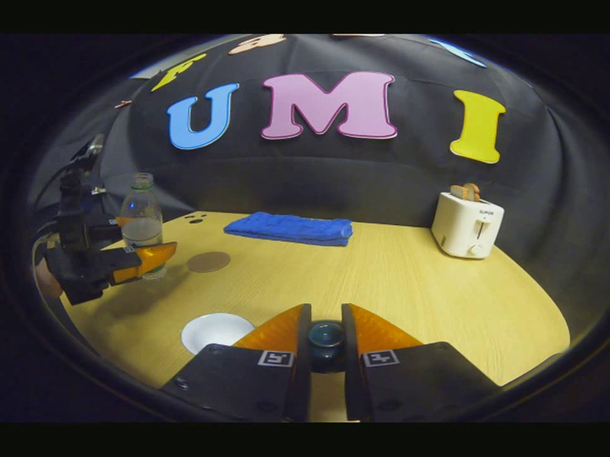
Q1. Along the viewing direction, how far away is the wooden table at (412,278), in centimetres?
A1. Roughly 34.8 cm from the viewpoint.

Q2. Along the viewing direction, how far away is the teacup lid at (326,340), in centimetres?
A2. Roughly 9.8 cm from the viewpoint.

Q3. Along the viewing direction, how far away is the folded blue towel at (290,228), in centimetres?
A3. Roughly 60.4 cm from the viewpoint.

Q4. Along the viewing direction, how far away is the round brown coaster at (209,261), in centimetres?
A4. Roughly 43.6 cm from the viewpoint.

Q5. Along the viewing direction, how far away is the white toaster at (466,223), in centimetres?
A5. Roughly 36.3 cm from the viewpoint.

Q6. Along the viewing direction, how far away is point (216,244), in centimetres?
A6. Roughly 53.3 cm from the viewpoint.

